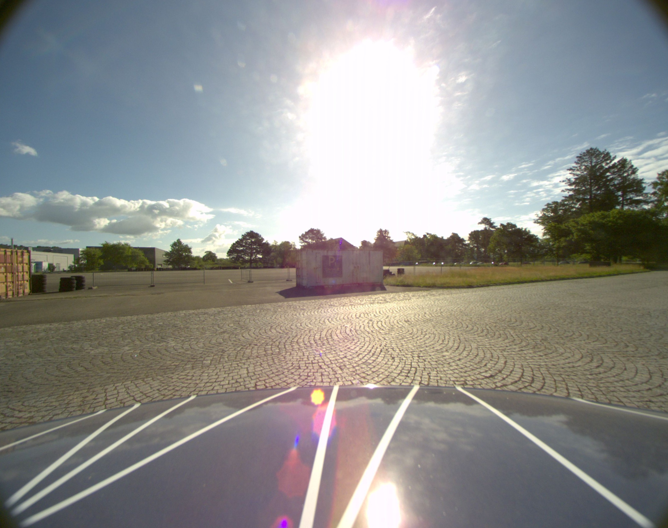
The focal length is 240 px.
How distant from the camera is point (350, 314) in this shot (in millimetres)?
8260

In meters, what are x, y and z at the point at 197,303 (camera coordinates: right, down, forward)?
(-6.21, 1.80, 10.87)

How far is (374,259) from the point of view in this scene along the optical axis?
17567 millimetres

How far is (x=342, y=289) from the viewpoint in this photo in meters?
15.6

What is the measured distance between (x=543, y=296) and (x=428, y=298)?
5.36 metres

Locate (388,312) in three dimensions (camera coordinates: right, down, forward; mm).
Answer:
(1927, 1727, 8427)

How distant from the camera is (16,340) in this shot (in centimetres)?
604

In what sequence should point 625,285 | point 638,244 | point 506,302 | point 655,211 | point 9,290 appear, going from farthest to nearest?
point 655,211 > point 638,244 > point 625,285 > point 9,290 > point 506,302

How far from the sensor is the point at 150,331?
6449 mm

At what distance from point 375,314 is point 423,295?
619 centimetres

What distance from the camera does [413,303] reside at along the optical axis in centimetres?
1049

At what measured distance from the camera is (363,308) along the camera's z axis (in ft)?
30.8

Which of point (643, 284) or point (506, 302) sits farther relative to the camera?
point (643, 284)

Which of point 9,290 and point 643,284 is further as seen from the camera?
point 643,284

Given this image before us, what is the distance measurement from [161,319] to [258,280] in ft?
53.0

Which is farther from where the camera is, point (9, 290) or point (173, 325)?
point (9, 290)

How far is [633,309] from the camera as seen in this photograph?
8.06m

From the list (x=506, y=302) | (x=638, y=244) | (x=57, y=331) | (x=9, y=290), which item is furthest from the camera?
(x=638, y=244)

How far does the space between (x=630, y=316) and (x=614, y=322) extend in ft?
4.89

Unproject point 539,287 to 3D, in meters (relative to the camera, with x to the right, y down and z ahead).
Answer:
(13.69, 1.59, 15.71)

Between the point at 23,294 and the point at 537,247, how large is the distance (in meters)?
81.6

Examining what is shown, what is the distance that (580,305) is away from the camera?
8955mm

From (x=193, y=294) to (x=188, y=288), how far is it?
387 cm
